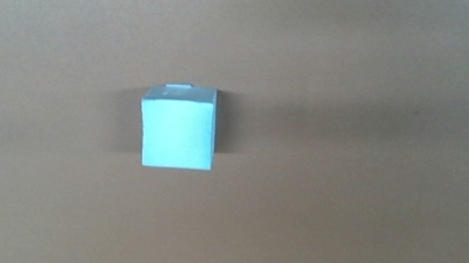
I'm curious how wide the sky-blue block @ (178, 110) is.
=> 0.061 m.
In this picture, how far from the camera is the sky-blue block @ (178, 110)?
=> 0.385 m.
